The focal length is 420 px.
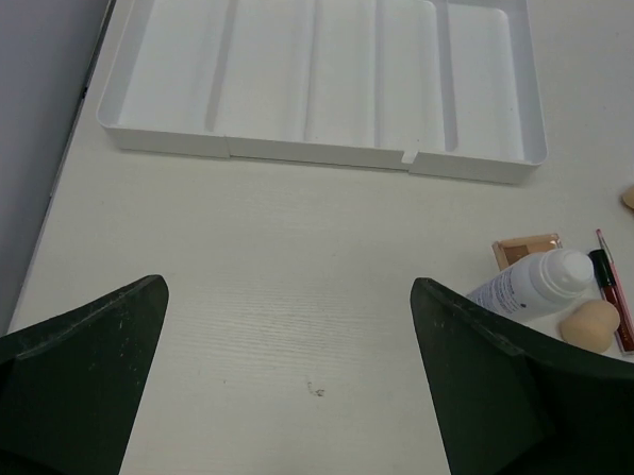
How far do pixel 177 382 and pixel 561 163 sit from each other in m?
0.457

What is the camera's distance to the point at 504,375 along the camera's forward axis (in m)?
0.082

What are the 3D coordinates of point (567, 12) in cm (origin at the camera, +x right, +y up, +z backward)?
(32.6, 29.4, -54.5)

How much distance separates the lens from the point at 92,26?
0.514 metres

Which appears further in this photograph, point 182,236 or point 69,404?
point 182,236

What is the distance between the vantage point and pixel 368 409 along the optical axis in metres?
0.363

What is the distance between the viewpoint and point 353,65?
48.9 cm

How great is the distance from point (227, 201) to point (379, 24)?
0.964ft

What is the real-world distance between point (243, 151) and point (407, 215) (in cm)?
18.3

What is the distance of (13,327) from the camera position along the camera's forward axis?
0.371 meters

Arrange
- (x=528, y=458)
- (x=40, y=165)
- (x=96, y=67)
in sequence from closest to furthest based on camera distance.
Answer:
(x=528, y=458), (x=40, y=165), (x=96, y=67)

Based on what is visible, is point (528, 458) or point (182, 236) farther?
point (182, 236)

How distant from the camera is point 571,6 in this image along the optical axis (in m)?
0.548

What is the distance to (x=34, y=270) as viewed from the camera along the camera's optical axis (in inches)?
15.33

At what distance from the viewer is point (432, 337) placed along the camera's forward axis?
127mm

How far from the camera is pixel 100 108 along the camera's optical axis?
42.2 centimetres

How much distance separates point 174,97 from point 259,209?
6.67 inches

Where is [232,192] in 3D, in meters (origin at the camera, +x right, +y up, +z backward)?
(-0.088, 0.046, -0.429)

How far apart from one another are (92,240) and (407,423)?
343mm

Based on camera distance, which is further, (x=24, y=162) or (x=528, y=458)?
(x=24, y=162)

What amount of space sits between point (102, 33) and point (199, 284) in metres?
0.368

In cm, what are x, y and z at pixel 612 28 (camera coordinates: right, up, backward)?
(37.8, 26.8, -53.8)

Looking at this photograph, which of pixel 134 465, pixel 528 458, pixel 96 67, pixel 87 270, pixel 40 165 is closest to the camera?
pixel 528 458
